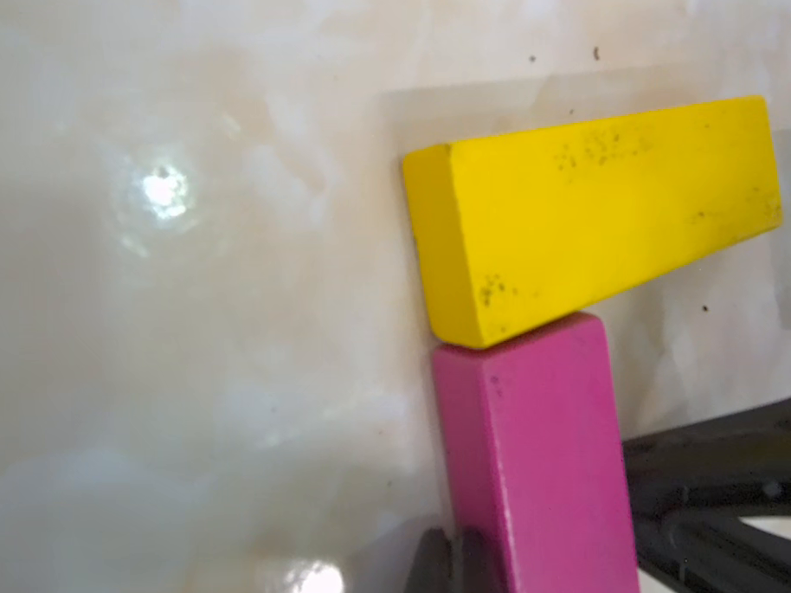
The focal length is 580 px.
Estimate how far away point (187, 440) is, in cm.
7.7
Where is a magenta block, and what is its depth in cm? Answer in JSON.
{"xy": [528, 411], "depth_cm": 9.0}
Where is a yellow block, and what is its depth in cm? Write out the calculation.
Pixel: (551, 216)
Opposite edges: (581, 123), (612, 294)
Apparent span = √((612 - 581)² + (294 - 123)²) = 174 px
True span ≈ 2.8 cm
Depth = focal length · true span / apparent span = 580 · 2.8 / 174 = 9.3 cm
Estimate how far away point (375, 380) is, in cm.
9.2
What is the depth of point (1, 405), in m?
0.066
